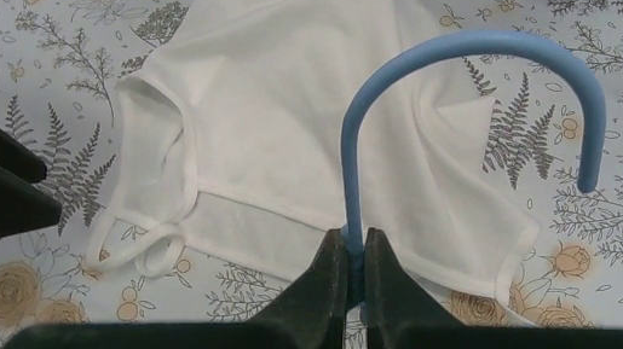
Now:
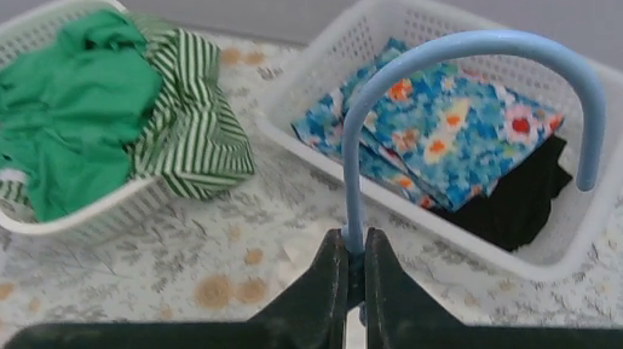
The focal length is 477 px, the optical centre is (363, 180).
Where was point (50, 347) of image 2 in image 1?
on the gripper
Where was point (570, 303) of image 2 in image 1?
[602, 40]
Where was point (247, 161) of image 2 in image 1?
out of view
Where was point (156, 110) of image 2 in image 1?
out of view
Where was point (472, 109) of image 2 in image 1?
out of view
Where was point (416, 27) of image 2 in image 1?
out of view
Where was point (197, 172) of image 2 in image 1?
out of view
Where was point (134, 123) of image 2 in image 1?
out of view
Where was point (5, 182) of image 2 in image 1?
out of view
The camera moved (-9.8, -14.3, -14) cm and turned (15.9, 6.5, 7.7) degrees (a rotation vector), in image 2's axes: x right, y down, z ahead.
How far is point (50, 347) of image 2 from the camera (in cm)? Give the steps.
Match in image 1: it moves with the camera, so can't triangulate
Depth ≈ 3.3 cm
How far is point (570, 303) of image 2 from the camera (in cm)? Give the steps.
Match in image 1: (602, 40)
Lens distortion: small
Without the rotation = (602, 40) rotated by (-15.9, -6.5, -7.7) degrees = (518, 155)
Disparity in y = 155 − 303 = -148 px
Pixels from centre = 155 − 180 = -25 px
Depth = (focal length × move down − pixels from centre × move ahead) / disparity = (477 × (-14.3) − (-25) × (-14)) / (-148) = (-6821.1 − 350) / (-148) = -7171.1 / (-148) = 48.5 cm
